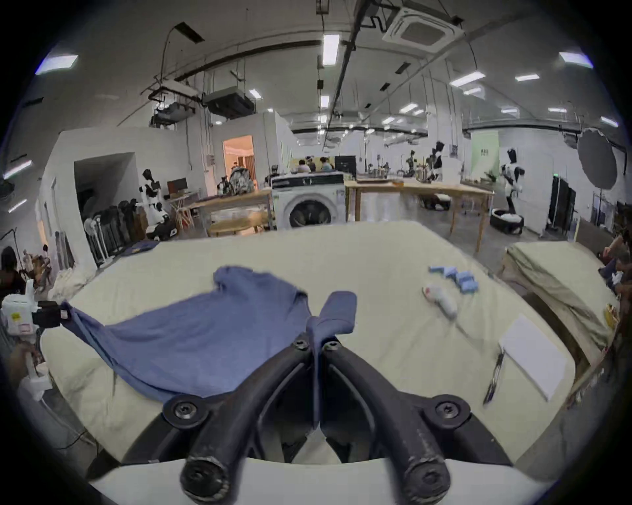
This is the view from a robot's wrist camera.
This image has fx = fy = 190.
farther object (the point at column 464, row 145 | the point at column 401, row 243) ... point at column 464, row 145
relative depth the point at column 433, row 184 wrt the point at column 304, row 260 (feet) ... 3.1
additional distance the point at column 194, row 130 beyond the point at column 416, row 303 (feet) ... 12.9
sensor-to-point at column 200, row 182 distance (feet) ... 16.7
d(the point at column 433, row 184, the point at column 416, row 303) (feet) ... 5.9
